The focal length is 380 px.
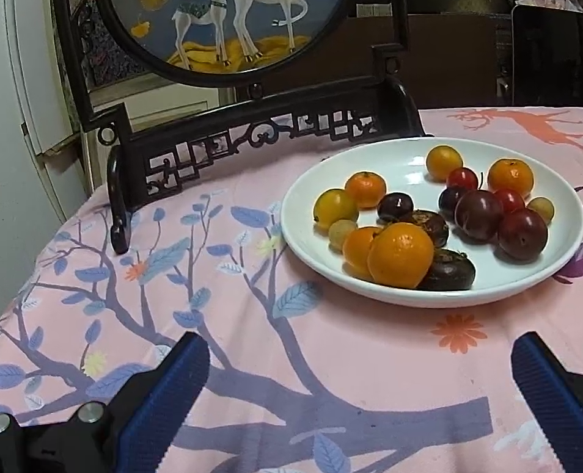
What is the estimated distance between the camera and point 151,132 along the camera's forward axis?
40.0 centimetres

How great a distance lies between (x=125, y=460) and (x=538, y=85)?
4.024 ft

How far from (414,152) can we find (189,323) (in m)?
0.290

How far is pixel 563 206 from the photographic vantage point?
0.257 metres

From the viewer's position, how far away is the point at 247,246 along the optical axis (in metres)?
0.329

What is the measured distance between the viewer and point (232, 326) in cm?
25.5

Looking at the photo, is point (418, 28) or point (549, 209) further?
point (418, 28)

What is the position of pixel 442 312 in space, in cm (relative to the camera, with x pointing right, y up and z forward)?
(9.8, -5.1, 23.0)

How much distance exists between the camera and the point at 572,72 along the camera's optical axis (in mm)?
829

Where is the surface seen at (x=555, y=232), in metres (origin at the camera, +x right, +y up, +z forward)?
(0.209, 0.002, 0.247)

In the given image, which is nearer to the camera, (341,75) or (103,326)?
(103,326)

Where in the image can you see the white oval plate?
(560, 243)

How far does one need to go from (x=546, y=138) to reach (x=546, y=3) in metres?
0.854

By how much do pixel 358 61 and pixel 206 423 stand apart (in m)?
1.094

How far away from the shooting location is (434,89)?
3.401ft

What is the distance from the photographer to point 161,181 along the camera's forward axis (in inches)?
17.05

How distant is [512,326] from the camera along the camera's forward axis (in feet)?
0.672

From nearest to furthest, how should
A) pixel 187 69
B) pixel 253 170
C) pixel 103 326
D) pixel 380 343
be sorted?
pixel 380 343 < pixel 103 326 < pixel 187 69 < pixel 253 170
